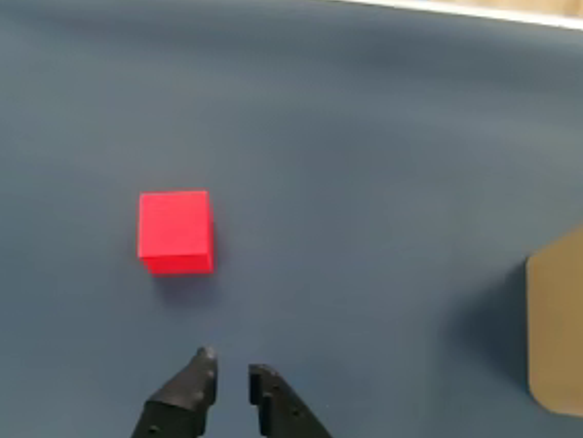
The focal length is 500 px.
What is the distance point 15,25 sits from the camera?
1.007 ft

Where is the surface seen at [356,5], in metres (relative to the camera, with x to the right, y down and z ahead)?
(0.036, -0.125, 0.320)

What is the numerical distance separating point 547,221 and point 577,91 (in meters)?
0.079

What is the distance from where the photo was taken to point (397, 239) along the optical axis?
261 mm

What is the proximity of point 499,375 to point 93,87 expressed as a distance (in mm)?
263

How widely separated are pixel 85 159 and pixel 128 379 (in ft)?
0.408

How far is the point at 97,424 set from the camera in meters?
0.221

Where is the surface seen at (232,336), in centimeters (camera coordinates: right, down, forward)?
(-2.9, 5.8, 24.0)

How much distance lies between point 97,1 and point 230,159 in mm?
144

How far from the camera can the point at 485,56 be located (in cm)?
30.6

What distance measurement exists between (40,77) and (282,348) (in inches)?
8.47

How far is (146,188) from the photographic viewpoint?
26.6 cm

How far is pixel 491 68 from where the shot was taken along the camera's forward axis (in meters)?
0.303

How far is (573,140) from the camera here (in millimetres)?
288

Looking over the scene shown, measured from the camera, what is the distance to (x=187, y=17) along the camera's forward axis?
0.312 m

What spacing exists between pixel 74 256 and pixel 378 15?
223mm

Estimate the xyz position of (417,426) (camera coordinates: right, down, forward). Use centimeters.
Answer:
(5.5, 9.4, 23.2)

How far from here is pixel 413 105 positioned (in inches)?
11.52
